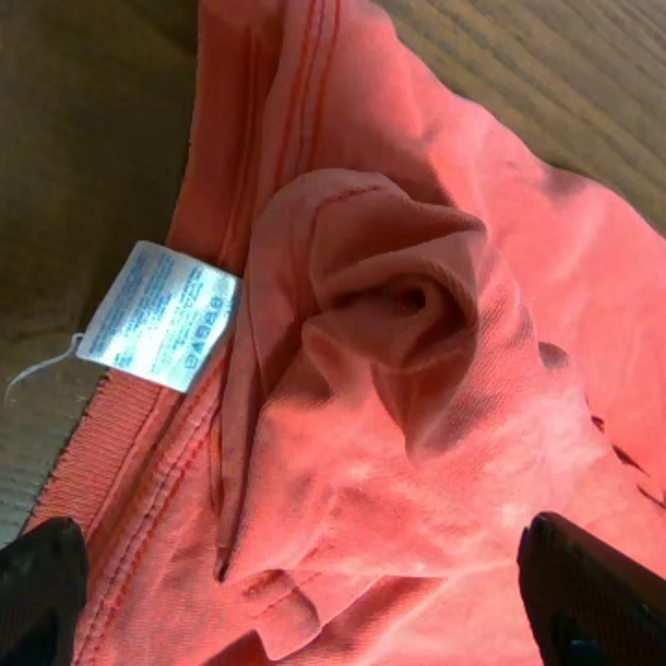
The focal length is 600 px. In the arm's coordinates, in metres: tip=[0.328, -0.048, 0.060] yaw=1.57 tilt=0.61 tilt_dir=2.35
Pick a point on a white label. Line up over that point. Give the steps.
White label: pixel (165, 311)
Where the gripper would land: (192, 460)
Gap right in the picture: about -0.007 m
Gap up in the picture: about 0.037 m
Picture right, in the arm's axes = (cos(yaw), sin(yaw)) = (cos(1.57), sin(1.57)) = (0.001, 1.000)
Picture up, in the arm's axes = (-sin(yaw), cos(yaw)) = (-1.000, 0.001)
Move = gap right * picture right + gap up * picture up = -0.007 * (0.001, 1.000) + 0.037 * (-1.000, 0.001) = (-0.037, -0.007) m
New position = tip + move = (0.328, -0.048) + (-0.037, -0.007) = (0.291, -0.055) m
Distance to move = sqrt((-0.037)^2 + (-0.007)^2) = 0.038 m
Lined up before the move (within 0.02 m)? 0.038 >= 0.02, so no
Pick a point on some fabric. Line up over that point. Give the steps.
Fabric: pixel (487, 367)
Where the gripper would land: (192, 460)
Gap right in the picture: about 0.056 m
Gap up in the picture: about 0.025 m
Picture right, in the arm's axes = (cos(yaw), sin(yaw)) = (cos(1.57), sin(1.57)) = (0.001, 1.000)
Picture up, in the arm's axes = (-sin(yaw), cos(yaw)) = (-1.000, 0.001)
Move = gap right * picture right + gap up * picture up = 0.056 * (0.001, 1.000) + 0.025 * (-1.000, 0.001) = (-0.025, 0.056) m
New position = tip + move = (0.328, -0.048) + (-0.025, 0.056) = (0.303, 0.008) m
Distance to move = sqrt((-0.025)^2 + 0.056^2) = 0.061 m
Lined up before the move (within 0.02 m)? 0.061 >= 0.02, so no
